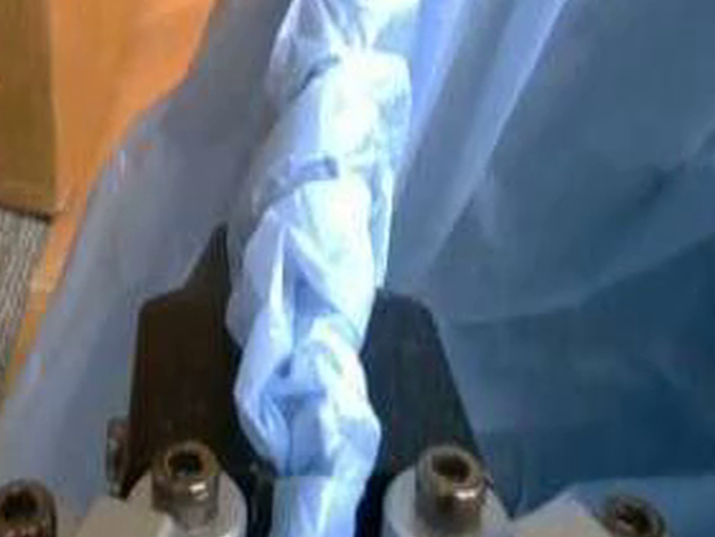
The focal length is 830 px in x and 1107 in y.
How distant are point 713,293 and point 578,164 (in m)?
0.05

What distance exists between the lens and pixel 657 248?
0.24 m

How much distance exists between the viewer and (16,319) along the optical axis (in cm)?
51.5

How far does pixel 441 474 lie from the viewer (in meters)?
0.10

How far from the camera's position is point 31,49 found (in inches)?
18.36

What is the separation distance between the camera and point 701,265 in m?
0.24

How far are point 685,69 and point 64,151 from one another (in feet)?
1.37

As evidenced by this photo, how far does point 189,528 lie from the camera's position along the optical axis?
0.09m

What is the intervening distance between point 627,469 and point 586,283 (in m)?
0.05

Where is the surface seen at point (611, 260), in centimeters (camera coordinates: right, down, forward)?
(6.9, -0.2, 24.7)

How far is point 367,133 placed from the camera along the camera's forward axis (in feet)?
0.32

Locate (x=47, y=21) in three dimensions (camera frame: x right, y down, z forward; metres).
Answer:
(-0.180, -0.108, 0.457)

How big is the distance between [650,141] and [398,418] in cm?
14.0

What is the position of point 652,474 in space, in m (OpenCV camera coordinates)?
(0.088, 0.047, 0.271)

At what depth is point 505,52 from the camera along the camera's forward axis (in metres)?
0.19

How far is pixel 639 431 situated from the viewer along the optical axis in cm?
26.9
